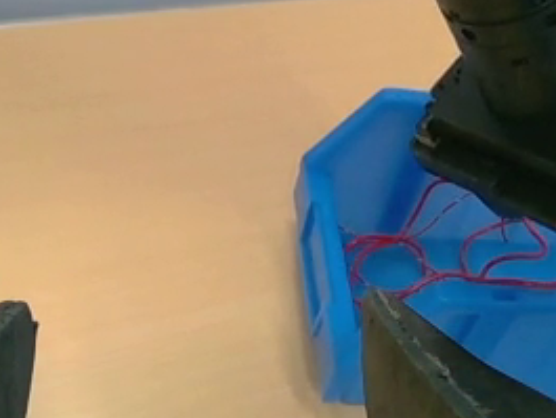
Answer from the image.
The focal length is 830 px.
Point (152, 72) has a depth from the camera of 24.7 in.
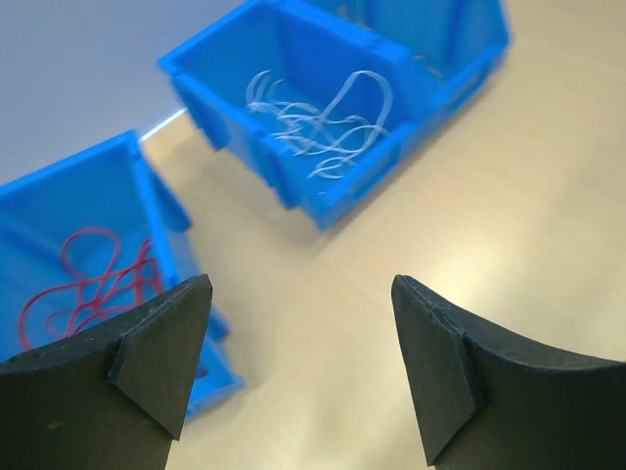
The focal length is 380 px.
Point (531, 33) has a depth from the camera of 19.6 in.
